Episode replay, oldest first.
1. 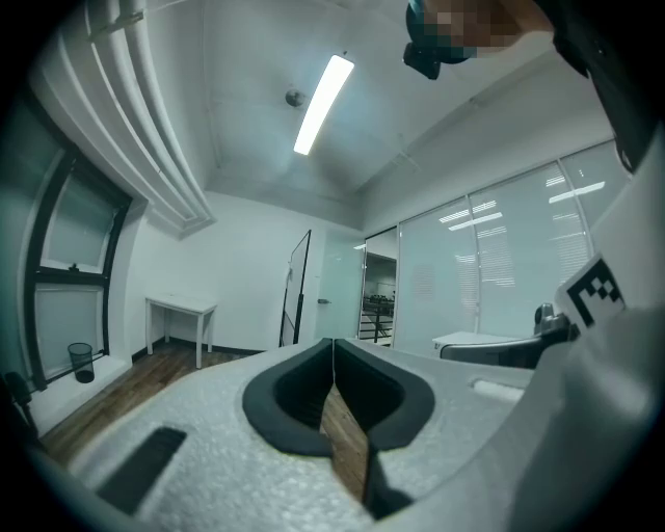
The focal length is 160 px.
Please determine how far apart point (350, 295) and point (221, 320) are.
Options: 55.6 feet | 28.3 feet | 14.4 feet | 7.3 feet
7.3 feet
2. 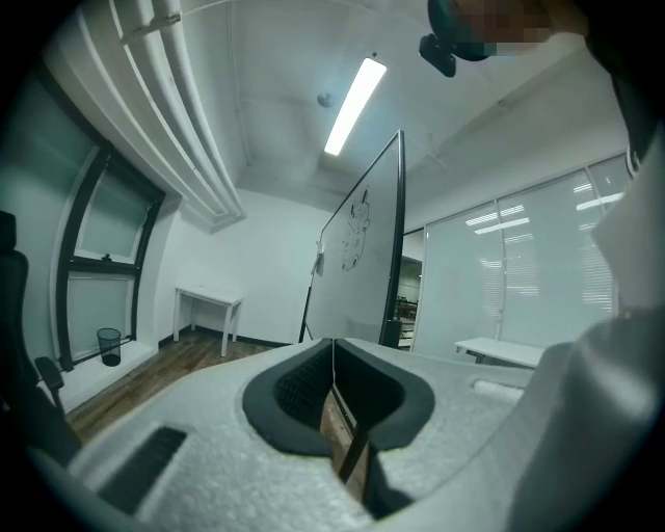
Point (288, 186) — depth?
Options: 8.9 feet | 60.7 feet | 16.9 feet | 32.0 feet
8.9 feet
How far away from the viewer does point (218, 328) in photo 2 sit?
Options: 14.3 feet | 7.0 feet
7.0 feet
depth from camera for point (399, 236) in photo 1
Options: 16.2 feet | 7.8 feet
7.8 feet
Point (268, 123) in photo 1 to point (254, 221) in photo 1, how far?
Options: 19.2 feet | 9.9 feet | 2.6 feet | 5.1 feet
5.1 feet
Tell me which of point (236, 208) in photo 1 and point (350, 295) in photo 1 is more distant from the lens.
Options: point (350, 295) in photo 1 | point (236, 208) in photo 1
point (350, 295) in photo 1
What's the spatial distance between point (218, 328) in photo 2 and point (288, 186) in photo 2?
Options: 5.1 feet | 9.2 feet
9.2 feet
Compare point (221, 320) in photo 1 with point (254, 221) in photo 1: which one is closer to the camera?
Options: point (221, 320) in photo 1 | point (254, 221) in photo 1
point (221, 320) in photo 1
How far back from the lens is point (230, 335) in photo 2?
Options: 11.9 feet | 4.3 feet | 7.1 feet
7.1 feet
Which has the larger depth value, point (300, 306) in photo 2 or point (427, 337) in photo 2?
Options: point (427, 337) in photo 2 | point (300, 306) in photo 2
point (300, 306) in photo 2
